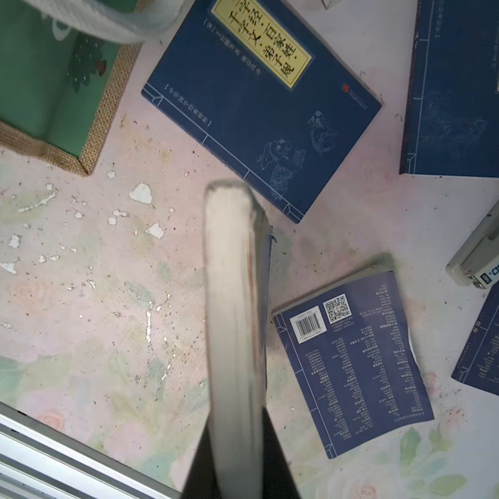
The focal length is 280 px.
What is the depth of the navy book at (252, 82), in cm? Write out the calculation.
Actual size ~ 18.9 cm
Edges: (182, 23), (344, 159)
Apparent size = sqrt((344 - 182)**2 + (159 - 23)**2) = 212 px
Depth = focal length * actual size / apparent size = 280 * 18.9 / 212 = 25.0 cm
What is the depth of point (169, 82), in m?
0.255
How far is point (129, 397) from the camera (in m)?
0.304
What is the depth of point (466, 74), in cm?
27.8
